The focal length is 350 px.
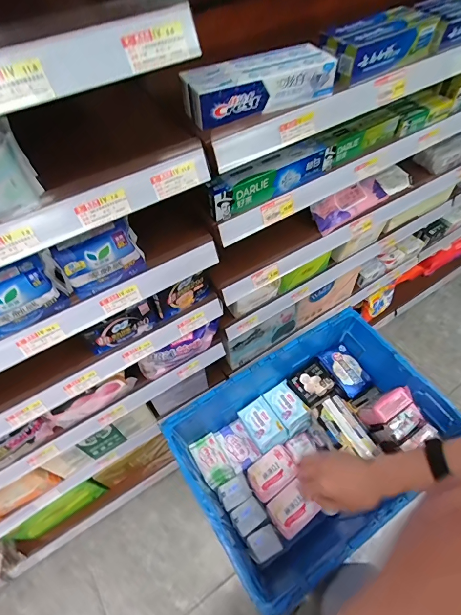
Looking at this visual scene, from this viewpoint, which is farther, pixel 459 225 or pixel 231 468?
pixel 459 225

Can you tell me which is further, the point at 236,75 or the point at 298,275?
the point at 298,275

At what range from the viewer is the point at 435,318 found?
1719mm

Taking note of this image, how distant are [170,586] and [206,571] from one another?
131 millimetres

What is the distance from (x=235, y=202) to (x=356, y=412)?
645mm

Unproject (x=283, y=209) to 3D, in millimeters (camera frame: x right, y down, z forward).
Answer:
(99, -180, 648)

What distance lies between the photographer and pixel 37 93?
0.32 m

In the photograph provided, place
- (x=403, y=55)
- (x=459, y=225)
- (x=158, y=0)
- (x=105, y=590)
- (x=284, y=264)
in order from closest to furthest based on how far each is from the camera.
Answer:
(x=158, y=0), (x=403, y=55), (x=284, y=264), (x=105, y=590), (x=459, y=225)

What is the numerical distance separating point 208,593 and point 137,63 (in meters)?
1.52

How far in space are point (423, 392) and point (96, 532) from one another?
1232mm

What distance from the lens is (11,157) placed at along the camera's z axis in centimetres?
36.8

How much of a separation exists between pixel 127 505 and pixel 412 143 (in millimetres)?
1464

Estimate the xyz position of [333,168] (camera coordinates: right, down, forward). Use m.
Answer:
(0.200, -0.269, 0.682)

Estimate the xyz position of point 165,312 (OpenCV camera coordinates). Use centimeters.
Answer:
(-13.1, 1.0, 70.8)

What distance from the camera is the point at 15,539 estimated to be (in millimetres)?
1111

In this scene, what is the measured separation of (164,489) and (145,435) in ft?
1.51

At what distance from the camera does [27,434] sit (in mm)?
716

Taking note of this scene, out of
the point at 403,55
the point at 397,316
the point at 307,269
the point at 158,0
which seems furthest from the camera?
the point at 397,316

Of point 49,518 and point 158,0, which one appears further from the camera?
point 49,518

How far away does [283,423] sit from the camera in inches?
36.29

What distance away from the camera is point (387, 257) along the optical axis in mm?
1272

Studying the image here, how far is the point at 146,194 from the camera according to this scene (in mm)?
456

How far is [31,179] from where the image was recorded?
16.01 inches
